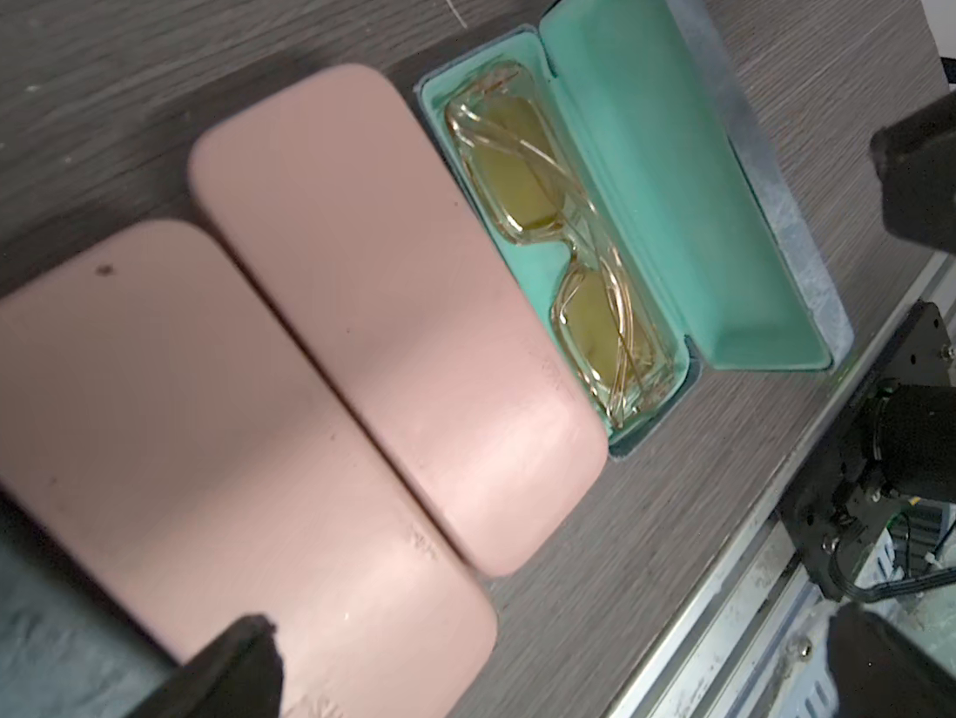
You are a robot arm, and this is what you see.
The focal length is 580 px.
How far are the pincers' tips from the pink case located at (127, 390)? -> Around 12.0 centimetres, I'd say.
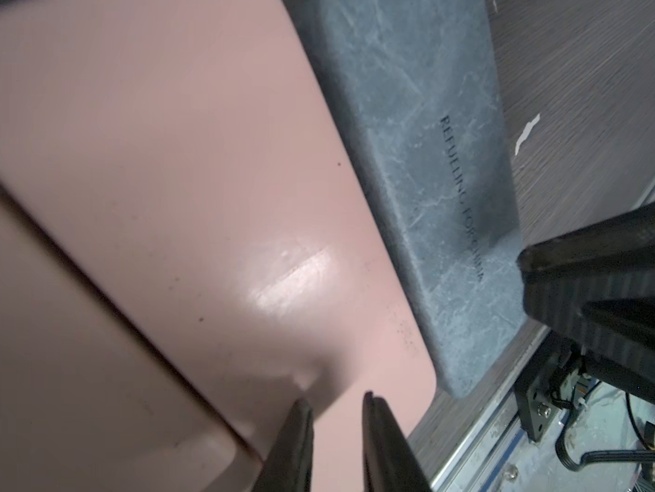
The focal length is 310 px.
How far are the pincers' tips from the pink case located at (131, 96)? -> Around 9.3 centimetres, I'd say.
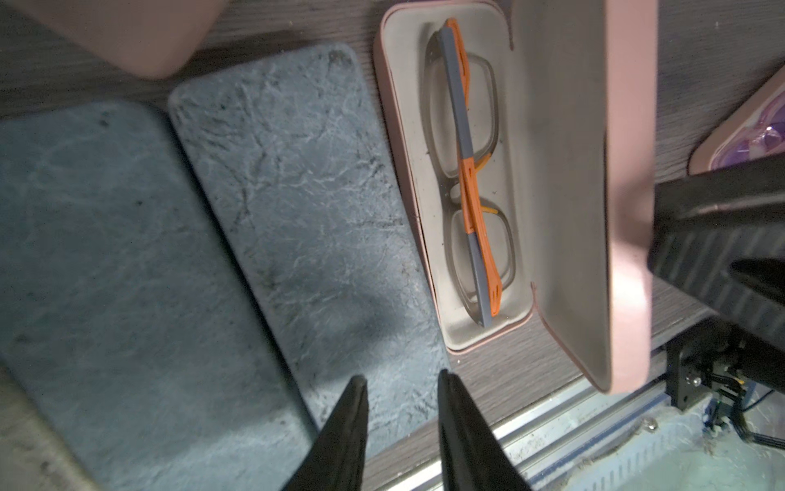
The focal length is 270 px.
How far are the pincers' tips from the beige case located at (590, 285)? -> Around 7.7 centimetres, I'd say.
